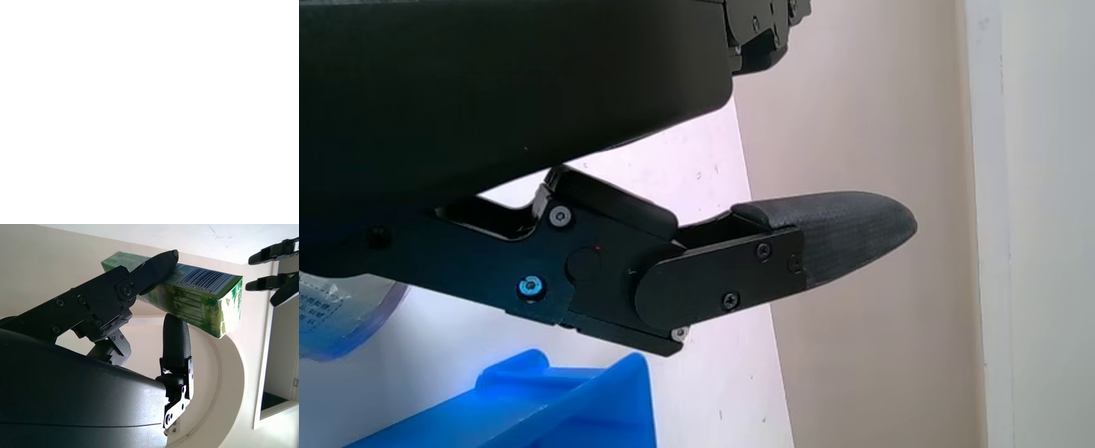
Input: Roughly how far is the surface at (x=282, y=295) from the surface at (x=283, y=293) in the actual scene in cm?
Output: ~0.3 cm
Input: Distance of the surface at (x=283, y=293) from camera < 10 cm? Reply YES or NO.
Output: NO
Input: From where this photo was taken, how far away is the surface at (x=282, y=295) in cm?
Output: 26.8 cm or so.
